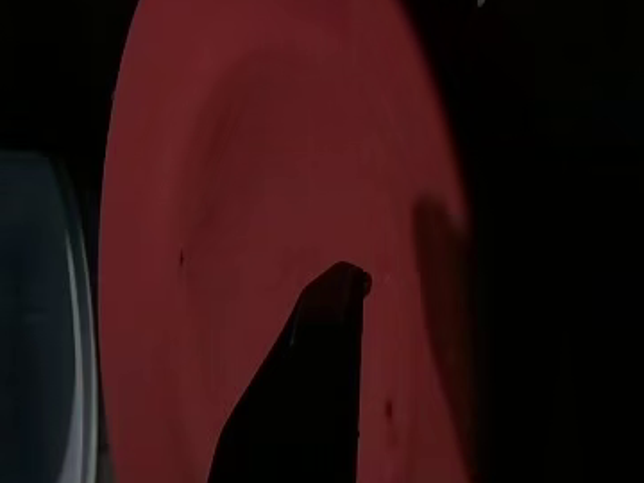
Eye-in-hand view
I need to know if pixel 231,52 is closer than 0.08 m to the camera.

Nope.

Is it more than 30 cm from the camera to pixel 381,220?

Nope.

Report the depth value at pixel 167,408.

0.262 m.

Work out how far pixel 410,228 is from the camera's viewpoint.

0.118 m.

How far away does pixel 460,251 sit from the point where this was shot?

0.104 m.

